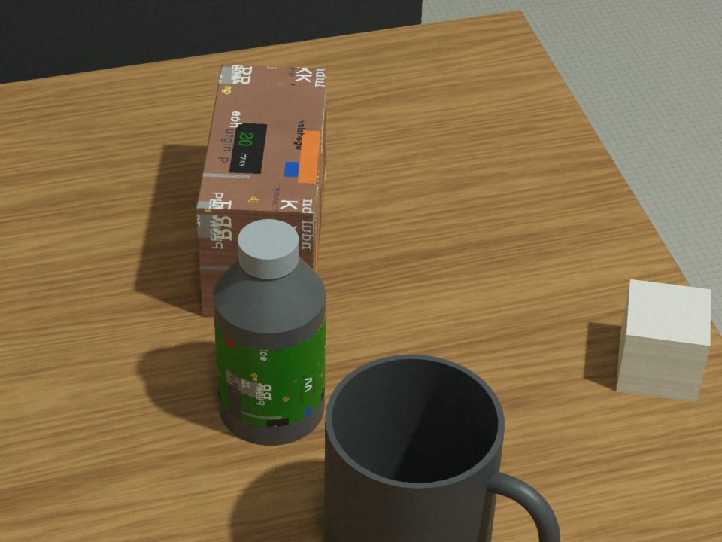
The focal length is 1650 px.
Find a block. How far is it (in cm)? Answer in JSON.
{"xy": [664, 340], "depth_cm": 88.0}
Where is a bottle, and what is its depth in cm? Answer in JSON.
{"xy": [270, 338], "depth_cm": 82.2}
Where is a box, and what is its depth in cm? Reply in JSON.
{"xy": [262, 163], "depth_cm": 91.9}
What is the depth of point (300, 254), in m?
0.911
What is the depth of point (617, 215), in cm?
102.1
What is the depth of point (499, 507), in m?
0.849
